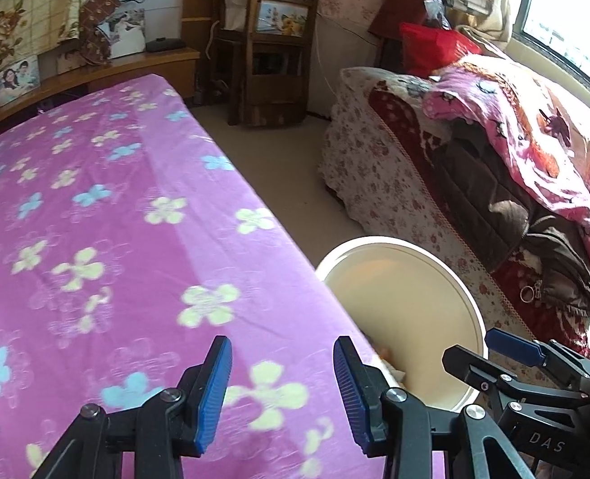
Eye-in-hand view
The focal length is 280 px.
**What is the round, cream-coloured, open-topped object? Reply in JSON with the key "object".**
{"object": "bin or bucket"}

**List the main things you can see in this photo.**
Flowered purple cloth, round bin, piled clothes and bedding, wooden furniture, black gripper fingers

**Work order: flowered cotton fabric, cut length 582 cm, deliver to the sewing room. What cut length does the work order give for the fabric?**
582 cm

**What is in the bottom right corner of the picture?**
It is part of a black robotic gripper with blue pads.

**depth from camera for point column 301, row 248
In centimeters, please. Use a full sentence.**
The camera depth at point column 301, row 248 is 82.9 centimeters.

